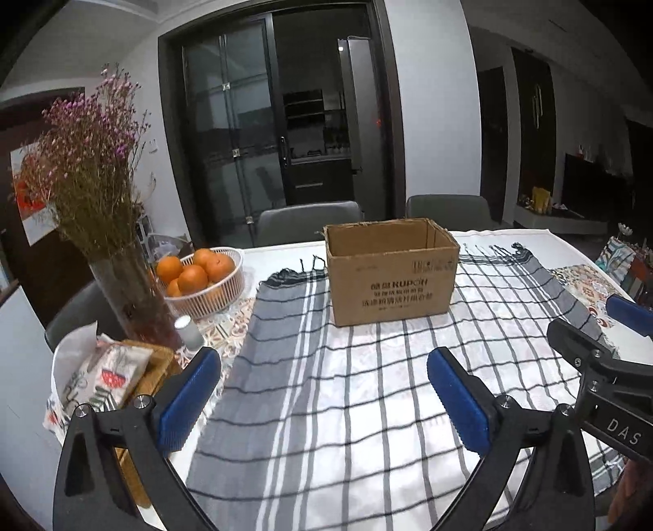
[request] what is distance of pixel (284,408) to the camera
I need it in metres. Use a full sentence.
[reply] From the viewpoint of this photo, pixel (284,408) is 0.33 m away.
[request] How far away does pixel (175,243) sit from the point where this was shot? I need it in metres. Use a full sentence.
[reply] From the viewpoint of this photo, pixel (175,243) is 1.56 m away.
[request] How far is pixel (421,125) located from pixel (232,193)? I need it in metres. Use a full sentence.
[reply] Measured point to point, pixel (421,125) and pixel (232,193) are 1.36 m apart.
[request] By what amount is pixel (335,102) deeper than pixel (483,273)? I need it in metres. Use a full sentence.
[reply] From the viewpoint, pixel (335,102) is farther than pixel (483,273) by approximately 1.86 m.
